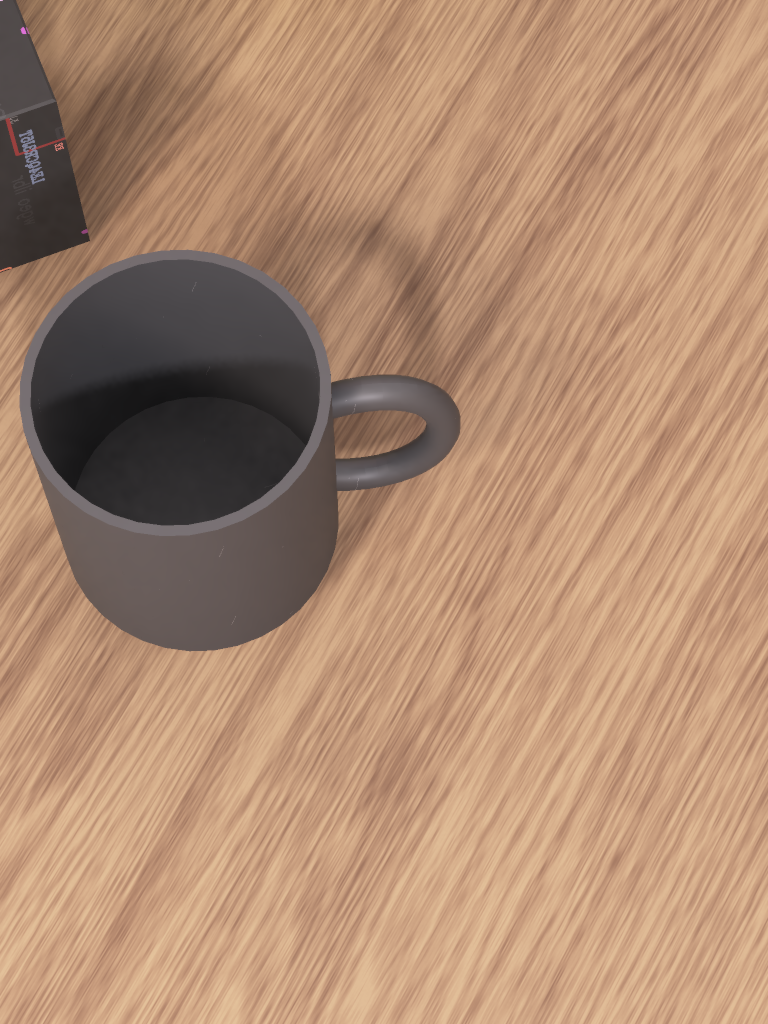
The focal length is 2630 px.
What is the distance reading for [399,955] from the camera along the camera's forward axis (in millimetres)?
756

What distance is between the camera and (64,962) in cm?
75.6

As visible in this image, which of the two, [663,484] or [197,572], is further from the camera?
[663,484]

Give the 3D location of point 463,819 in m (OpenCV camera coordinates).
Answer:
(0.023, 0.090, 0.771)

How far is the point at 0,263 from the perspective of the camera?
0.828 m

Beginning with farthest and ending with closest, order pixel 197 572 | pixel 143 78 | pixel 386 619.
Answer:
pixel 143 78 > pixel 386 619 > pixel 197 572

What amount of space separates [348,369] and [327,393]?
112 millimetres

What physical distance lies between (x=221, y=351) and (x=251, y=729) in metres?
0.113

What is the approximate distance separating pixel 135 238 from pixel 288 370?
10.1 cm

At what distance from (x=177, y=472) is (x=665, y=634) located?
157 millimetres

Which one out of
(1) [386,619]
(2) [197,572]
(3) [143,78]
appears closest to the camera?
(2) [197,572]

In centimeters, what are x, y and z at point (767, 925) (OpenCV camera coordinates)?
(11.1, 11.9, 75.9)

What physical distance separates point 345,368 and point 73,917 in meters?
0.190

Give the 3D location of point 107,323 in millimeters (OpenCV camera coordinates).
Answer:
(-79, -54, 748)

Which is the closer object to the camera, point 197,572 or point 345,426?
point 197,572

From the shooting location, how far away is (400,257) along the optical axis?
0.836m

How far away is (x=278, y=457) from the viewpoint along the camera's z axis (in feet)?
2.649

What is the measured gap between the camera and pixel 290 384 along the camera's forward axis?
0.774 metres

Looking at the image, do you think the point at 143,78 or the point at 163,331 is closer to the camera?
the point at 163,331

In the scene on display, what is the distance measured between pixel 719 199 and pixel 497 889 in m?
0.237

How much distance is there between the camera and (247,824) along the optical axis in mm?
770

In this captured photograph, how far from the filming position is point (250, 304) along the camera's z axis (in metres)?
0.741

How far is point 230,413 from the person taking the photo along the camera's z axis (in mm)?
813
